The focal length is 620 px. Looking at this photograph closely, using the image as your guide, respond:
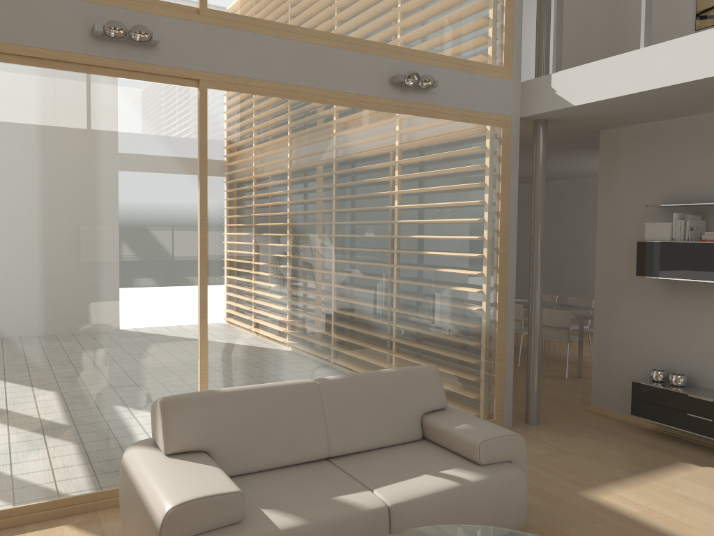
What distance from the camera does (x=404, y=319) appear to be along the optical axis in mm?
4813

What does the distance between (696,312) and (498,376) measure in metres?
1.71

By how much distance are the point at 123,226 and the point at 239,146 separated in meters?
0.90

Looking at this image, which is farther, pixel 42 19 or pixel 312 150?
pixel 312 150

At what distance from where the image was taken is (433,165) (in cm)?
488

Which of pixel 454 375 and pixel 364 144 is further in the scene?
pixel 454 375

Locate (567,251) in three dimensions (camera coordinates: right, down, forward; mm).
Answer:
(3757, -292, 11014)

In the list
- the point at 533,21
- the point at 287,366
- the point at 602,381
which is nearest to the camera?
the point at 287,366

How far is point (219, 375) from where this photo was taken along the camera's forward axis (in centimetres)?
408

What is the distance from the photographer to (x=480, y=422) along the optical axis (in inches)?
145

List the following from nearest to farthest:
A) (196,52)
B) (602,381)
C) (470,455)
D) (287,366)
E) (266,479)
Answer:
(266,479), (470,455), (196,52), (287,366), (602,381)

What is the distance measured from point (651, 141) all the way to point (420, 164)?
2.22 metres

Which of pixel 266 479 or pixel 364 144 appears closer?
pixel 266 479

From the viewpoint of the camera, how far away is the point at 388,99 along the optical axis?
15.2 ft

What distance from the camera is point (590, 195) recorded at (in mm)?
10586

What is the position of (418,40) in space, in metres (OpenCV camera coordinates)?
(0.47, -1.74, 4.74)

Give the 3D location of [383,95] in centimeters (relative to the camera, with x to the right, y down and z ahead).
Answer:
(19, -128, 460)

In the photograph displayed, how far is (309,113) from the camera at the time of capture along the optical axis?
4312mm

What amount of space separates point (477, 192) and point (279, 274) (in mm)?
1885

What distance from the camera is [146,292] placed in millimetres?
3843

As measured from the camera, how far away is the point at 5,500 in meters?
3.51

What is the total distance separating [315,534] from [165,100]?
267 cm

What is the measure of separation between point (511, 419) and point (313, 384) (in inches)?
102
